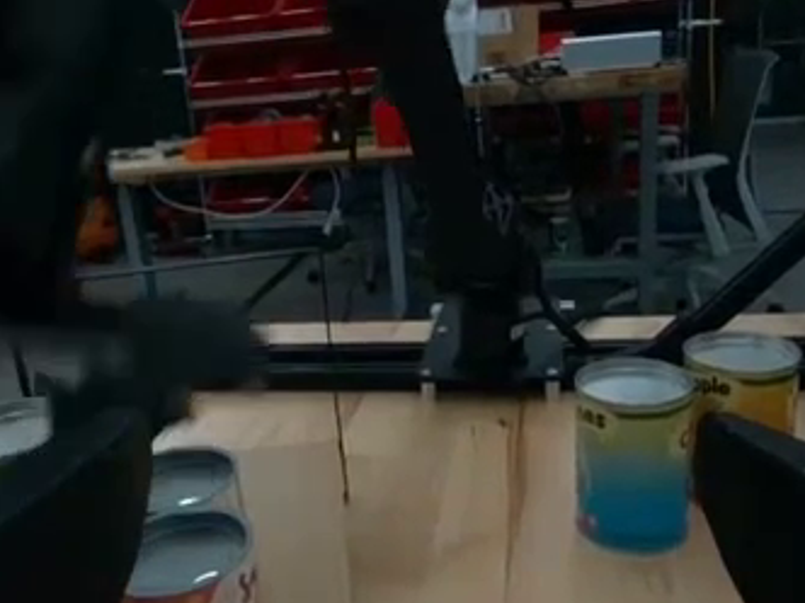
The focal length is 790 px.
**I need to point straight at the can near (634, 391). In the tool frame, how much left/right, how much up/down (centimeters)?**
13.8 to the right, 13.7 down

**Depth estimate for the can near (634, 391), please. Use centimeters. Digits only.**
44.7

